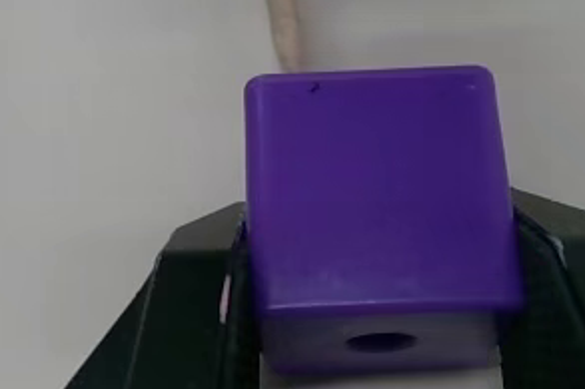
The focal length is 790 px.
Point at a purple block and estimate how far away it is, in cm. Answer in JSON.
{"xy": [380, 214], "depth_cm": 8.1}
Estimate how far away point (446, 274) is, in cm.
7.8
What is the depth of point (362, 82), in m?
0.09
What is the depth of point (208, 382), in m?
0.06
